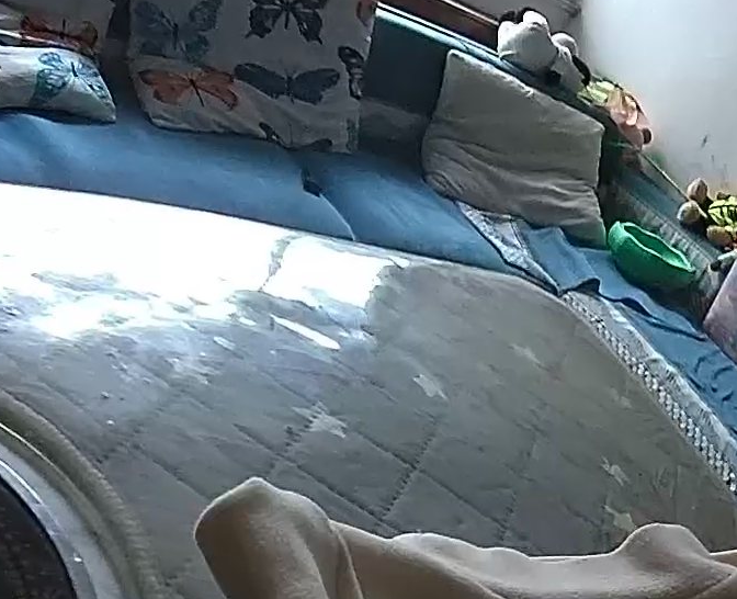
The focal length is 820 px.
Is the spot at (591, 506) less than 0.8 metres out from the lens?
yes
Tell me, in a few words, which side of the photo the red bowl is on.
Right side, but it's green
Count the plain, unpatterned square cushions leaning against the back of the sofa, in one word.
One
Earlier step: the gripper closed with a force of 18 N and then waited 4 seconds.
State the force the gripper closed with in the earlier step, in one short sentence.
The gripper closed with a force of 18 N.
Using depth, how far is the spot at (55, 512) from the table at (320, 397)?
0.173 metres
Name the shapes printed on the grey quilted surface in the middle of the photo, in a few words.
Pale stars
